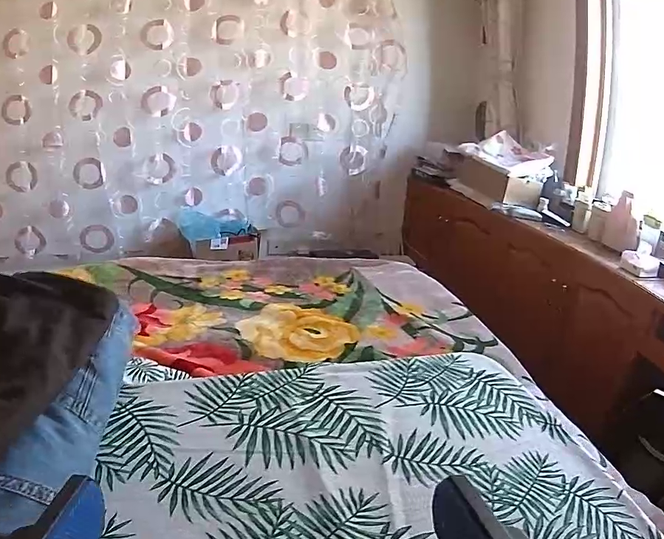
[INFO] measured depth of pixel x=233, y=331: 1.11 m
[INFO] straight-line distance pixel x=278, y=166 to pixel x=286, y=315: 1.09 m
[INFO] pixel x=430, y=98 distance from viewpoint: 2.27 m
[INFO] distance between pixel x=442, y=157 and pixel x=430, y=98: 0.36 m
